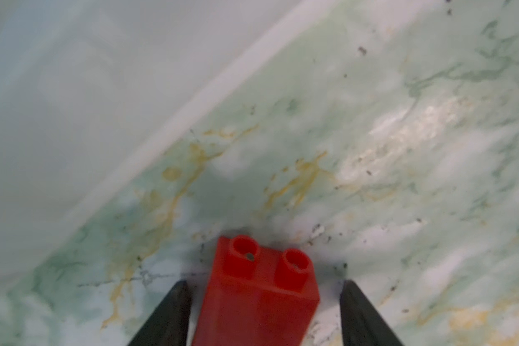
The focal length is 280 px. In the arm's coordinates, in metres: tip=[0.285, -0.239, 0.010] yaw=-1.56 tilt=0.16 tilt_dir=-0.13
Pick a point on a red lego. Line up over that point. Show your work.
Red lego: at (262, 294)
Going straight down, the gripper lands at: (260, 297)
Error right in the picture: about 0.000 m
Error up in the picture: about 0.012 m
Picture right, in the arm's axes = (cos(yaw), sin(yaw)) = (cos(-1.56), sin(-1.56)) = (0.011, -1.000)
Picture up, in the arm's axes = (-sin(yaw), cos(yaw)) = (1.000, 0.011)
Move = error right * picture right + error up * picture up = 0.000 * (0.011, -1.000) + 0.012 * (1.000, 0.011) = (0.012, 0.000) m
New position = tip + move = (0.285, -0.239) + (0.012, 0.000) = (0.297, -0.239) m
Length of the move = sqrt(0.012^2 + 0.000^2) = 0.012 m
Lined up to begin with (within 0.02 m)? 0.012 < 0.02, so yes
